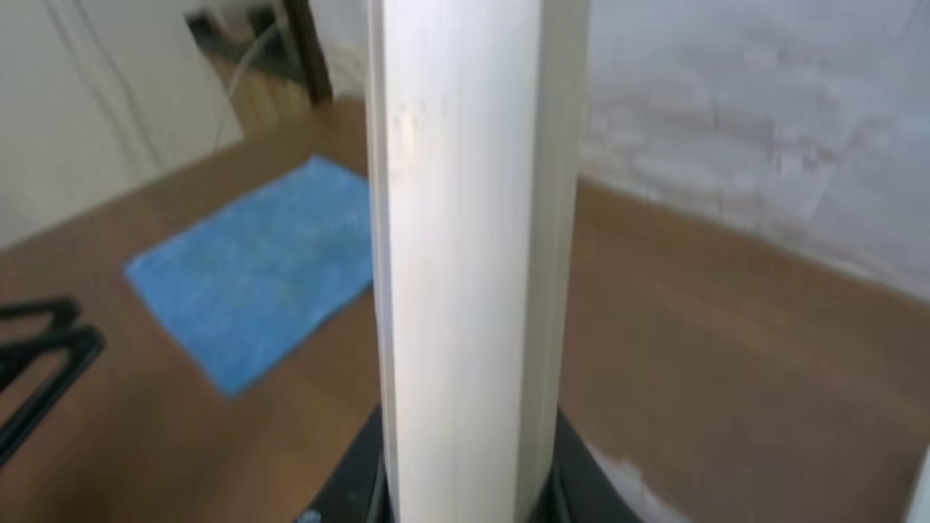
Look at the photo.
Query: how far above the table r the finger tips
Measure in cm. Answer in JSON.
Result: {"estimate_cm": 26.7}
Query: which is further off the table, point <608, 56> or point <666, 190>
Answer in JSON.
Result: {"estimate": "point <608, 56>"}
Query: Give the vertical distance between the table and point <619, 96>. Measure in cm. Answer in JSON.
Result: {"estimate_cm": 11.3}
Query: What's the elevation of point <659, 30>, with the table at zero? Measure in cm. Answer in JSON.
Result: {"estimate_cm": 18.6}
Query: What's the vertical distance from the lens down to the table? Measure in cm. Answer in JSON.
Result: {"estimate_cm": 35.8}
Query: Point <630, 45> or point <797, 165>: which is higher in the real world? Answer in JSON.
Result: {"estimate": "point <630, 45>"}
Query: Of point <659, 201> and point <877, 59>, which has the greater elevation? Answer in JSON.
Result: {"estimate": "point <877, 59>"}
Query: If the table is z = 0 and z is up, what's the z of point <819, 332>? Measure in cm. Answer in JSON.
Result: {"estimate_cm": 0.0}
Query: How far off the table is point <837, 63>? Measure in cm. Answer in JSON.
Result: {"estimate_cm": 18.0}
